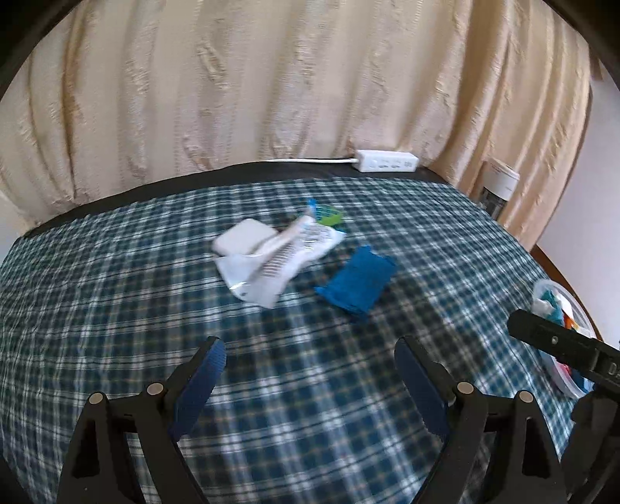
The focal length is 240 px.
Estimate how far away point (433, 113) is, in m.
0.43
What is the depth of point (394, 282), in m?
0.26
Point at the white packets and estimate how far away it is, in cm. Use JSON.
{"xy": [271, 264], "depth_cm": 21.0}
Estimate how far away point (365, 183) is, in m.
0.44
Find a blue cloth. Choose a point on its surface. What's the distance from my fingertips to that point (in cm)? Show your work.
Where the fingertips would meet: at (311, 335), depth: about 13.1 cm
Blue cloth: at (355, 278), depth: about 22.8 cm
Forward = object depth - fingertip depth = 22.8 - 13.1 = 9.7 cm
Right of the fingertips: about 4.3 cm
Down from the fingertips: about -2.9 cm
Straight-line distance = sqrt(forward^2 + right^2 + down^2) = sqrt(9.7^2 + 4.3^2 + (-2.9)^2) = 11.0 cm
